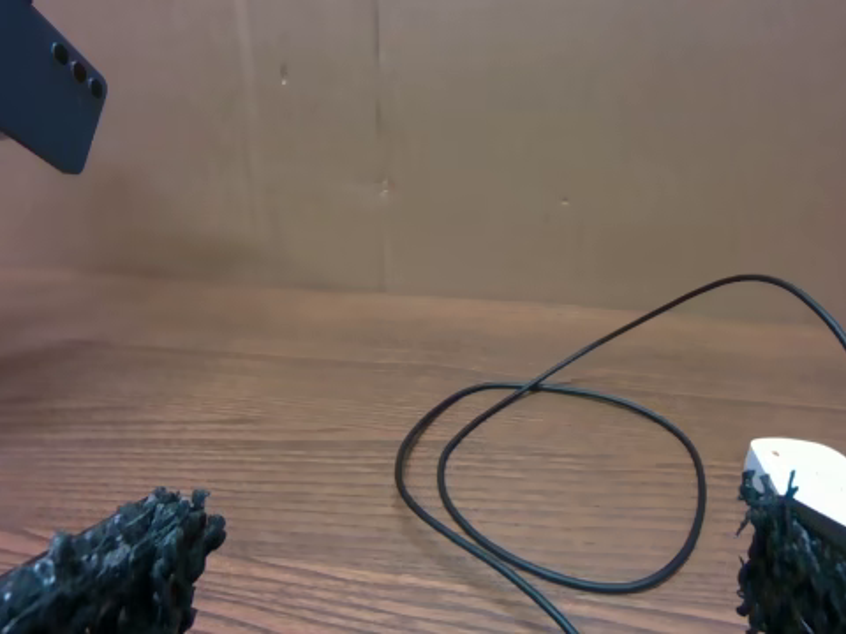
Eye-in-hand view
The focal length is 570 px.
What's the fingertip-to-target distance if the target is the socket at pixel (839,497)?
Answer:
approx 268 millimeters
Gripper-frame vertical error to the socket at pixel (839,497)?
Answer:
down: 131 millimeters
